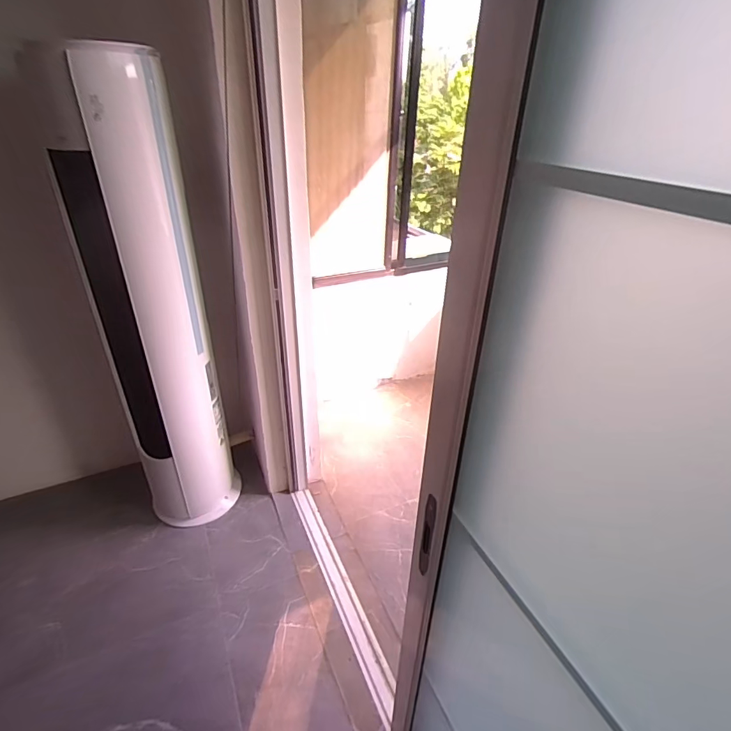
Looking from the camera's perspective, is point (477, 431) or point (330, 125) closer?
point (477, 431)

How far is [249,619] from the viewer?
5.131ft

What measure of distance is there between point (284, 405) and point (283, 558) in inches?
24.25

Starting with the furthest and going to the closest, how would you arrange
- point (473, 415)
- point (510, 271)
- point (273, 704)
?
point (273, 704) > point (473, 415) > point (510, 271)

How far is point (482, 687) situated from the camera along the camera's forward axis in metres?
1.064

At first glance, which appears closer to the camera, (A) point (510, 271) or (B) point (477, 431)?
(A) point (510, 271)

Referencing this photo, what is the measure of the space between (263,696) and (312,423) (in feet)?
3.112

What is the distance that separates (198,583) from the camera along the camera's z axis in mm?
1682

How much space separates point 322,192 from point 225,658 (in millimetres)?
1780

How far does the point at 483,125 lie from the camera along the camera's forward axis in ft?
1.468

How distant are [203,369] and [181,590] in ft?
2.770

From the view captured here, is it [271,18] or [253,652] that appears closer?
[271,18]

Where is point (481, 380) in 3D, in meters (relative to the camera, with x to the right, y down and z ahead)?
(0.150, 0.018, 0.567)

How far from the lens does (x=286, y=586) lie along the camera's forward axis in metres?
1.671

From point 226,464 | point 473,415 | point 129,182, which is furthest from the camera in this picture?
point 226,464

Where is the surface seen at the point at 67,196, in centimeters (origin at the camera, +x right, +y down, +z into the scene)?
(-89.9, -51.2, 125.0)

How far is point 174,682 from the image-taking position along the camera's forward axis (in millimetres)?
1396

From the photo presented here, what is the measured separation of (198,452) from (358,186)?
142.3 centimetres

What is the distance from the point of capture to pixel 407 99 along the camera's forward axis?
204.0 centimetres

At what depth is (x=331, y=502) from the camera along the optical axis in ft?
6.676

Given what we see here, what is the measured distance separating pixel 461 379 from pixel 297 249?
3.582 ft

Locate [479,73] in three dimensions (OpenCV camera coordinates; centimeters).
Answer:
(11.8, -30.4, 44.2)

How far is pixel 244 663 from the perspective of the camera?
1.449 meters
